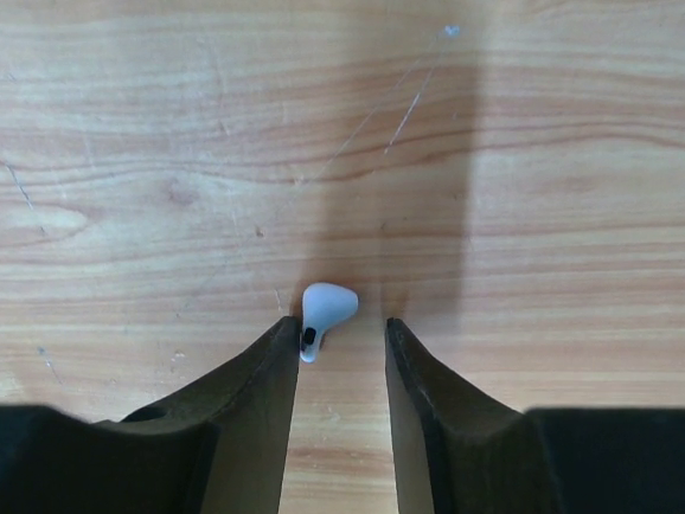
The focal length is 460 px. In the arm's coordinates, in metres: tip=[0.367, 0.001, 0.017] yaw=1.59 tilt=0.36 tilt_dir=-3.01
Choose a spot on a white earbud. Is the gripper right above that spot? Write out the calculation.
White earbud: pixel (330, 304)
Where the gripper would land: (342, 325)
Offset right in the image: about -0.004 m
Offset up in the image: about 0.009 m
Image right, in the arm's axes = (cos(yaw), sin(yaw)) = (cos(1.59), sin(1.59)) = (-0.019, 1.000)
Image up, in the arm's axes = (-sin(yaw), cos(yaw)) = (-1.000, -0.019)
Move = offset right * image right + offset up * image up = -0.004 * (-0.019, 1.000) + 0.009 * (-1.000, -0.019) = (-0.009, -0.004) m
Target = tip + move = (0.367, 0.001) + (-0.009, -0.004) = (0.358, -0.003) m
Length of the move = sqrt((-0.009)^2 + (-0.004)^2) = 0.010 m
Lined up (within 0.02 m)? 0.010 < 0.02, so yes
